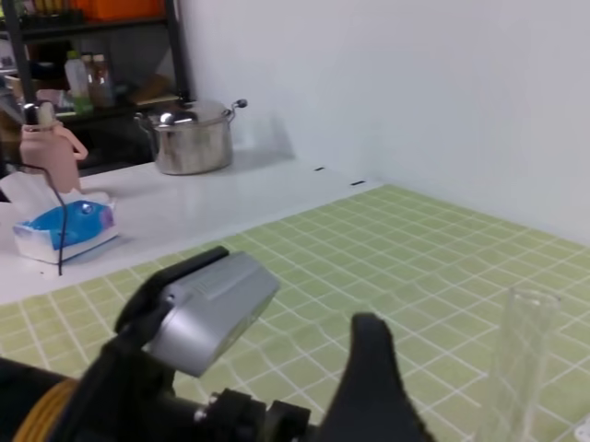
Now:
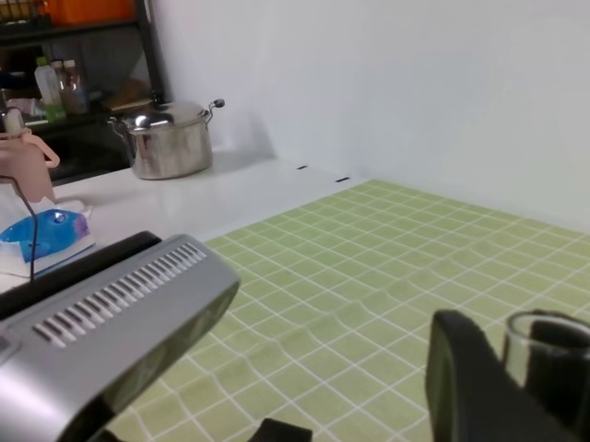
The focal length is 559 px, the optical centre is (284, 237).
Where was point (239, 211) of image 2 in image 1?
[256, 209]
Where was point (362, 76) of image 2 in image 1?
[381, 85]
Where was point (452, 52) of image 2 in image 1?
[468, 66]
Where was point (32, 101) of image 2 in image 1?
[61, 93]
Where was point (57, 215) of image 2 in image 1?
[85, 206]
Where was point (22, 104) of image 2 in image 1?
[51, 95]
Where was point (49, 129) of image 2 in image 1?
[76, 121]
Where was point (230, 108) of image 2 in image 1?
[251, 108]
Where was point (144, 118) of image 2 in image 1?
[169, 115]
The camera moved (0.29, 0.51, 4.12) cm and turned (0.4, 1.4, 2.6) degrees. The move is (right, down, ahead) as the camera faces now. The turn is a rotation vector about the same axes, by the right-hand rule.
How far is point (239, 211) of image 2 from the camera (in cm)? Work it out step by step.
Match in image 1: (256, 209)
Lens distortion: small
Without the rotation = (256, 209) rotated by (-0.4, -1.4, -2.6) degrees = (241, 214)
Parallax in y = 214 - 211 = 3 px, too small to triangulate
Depth ≈ 99.6 cm
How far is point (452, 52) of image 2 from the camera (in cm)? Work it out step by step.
Match in image 1: (468, 66)
Lens distortion: small
Without the rotation = (468, 66) rotated by (-0.4, -1.4, -2.6) degrees = (445, 64)
Parallax in y = 64 - 52 = 12 px
Pixels from centre = 64 - 237 = -173 px
Depth = (focal length * move down - pixels from centre * move ahead) / parallax = (559 * 0.51 - (-173) * 4.12) / 12 = (285.09 - (-712.76)) / 12 = 997.85 / 12 = 83.2 cm
